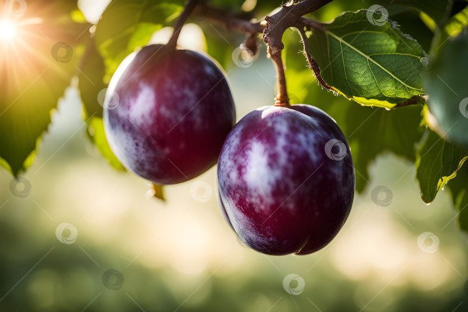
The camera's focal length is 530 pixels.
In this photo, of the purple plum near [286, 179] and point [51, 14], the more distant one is point [51, 14].
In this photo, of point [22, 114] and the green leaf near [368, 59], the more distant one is point [22, 114].
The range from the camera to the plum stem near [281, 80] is 207 mm.
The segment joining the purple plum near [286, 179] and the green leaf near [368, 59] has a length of 54 mm.
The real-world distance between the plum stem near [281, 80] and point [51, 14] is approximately 127 mm.
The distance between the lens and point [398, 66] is 181 mm.
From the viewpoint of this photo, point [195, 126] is 199 mm away.
